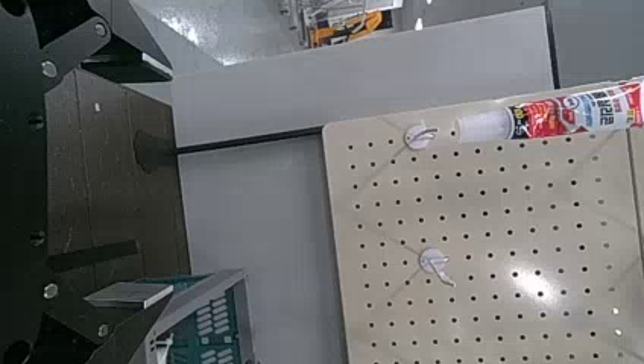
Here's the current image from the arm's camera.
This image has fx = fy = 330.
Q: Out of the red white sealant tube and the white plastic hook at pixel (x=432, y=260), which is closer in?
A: the red white sealant tube
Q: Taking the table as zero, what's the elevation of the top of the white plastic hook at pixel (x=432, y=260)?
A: 0.034 m
